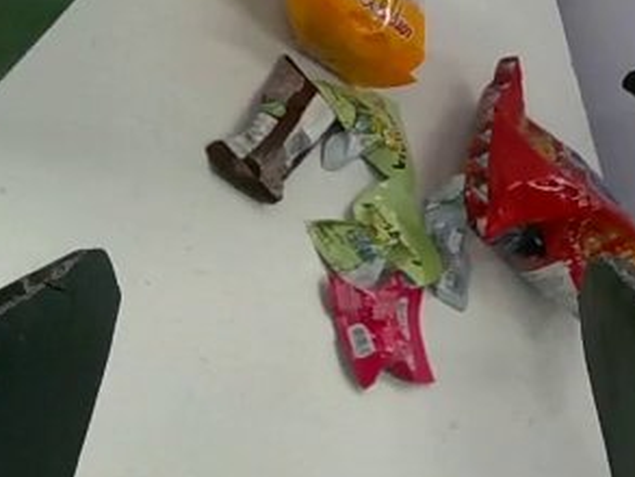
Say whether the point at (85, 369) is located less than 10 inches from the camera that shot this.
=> Yes
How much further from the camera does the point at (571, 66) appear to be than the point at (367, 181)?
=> ~12.0 inches
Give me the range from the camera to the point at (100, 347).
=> ~5.9 inches
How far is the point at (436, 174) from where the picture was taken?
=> ~28.3 inches
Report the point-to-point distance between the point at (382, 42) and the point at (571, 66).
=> ~16.9 inches
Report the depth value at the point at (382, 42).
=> ~24.2 inches
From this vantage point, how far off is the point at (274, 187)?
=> ~22.4 inches
